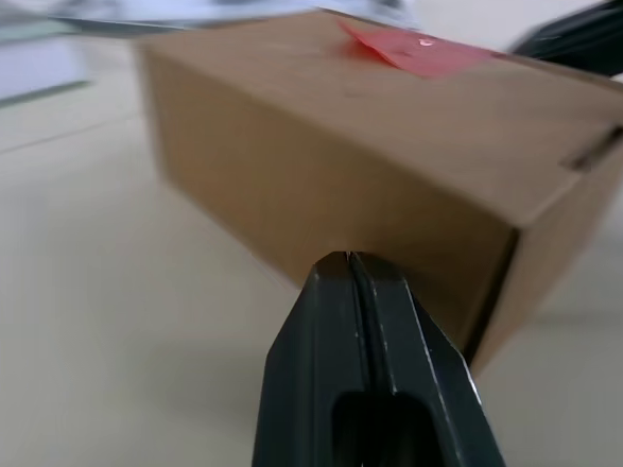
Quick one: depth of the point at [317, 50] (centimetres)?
15.8 cm
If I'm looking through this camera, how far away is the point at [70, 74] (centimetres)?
27.8 cm
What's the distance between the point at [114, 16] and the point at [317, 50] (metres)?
0.317 m
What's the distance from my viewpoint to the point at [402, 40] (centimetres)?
16.7 cm
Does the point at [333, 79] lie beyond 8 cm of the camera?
yes
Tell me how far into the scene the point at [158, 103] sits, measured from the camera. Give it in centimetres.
16.4 cm
